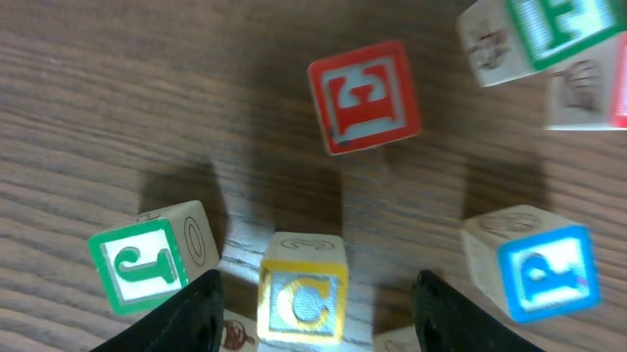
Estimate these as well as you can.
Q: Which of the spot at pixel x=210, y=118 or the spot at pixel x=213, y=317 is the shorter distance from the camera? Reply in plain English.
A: I'd say the spot at pixel x=213, y=317.
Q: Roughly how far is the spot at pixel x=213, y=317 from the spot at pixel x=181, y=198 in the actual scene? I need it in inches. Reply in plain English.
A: They're about 2.4 inches apart.
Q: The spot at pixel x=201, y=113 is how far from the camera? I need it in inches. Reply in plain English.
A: I'd say 5.1 inches.
